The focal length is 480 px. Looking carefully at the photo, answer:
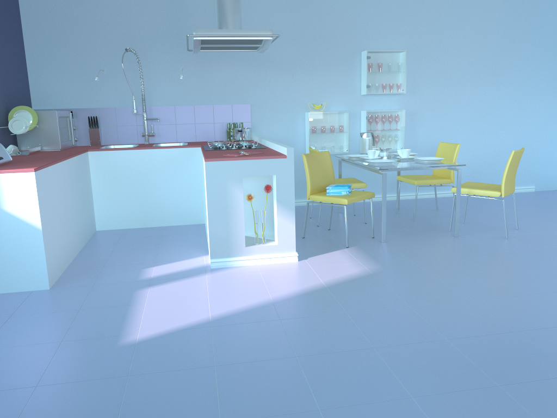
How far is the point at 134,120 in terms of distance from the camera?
4.91 meters

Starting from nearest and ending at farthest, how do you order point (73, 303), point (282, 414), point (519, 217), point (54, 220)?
point (282, 414) → point (73, 303) → point (54, 220) → point (519, 217)

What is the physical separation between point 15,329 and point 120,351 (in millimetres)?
675

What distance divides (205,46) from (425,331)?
2720 millimetres

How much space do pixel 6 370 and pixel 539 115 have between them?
19.3 feet

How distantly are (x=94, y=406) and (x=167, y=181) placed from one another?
2.93 m

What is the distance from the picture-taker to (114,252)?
375 centimetres

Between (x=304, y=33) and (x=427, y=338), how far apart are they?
12.3 feet

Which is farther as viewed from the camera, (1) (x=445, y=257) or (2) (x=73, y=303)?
(1) (x=445, y=257)

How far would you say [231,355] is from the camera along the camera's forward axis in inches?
83.6

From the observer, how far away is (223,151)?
147 inches

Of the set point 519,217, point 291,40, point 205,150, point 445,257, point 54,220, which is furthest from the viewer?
point 291,40

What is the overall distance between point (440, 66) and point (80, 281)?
434cm

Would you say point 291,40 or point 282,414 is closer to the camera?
point 282,414

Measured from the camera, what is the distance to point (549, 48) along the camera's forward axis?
557cm

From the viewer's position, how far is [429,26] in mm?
5272

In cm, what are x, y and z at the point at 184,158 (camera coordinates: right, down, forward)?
(-87, -47, 449)

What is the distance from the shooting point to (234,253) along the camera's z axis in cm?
333

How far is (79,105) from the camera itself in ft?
15.8

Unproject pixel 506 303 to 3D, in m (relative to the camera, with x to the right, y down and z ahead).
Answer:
(1.23, 0.51, 2.60)

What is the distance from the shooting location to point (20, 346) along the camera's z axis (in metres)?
2.26

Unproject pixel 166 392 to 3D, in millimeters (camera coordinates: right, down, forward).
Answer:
(-433, 705, 1859)

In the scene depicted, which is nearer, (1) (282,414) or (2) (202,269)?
(1) (282,414)
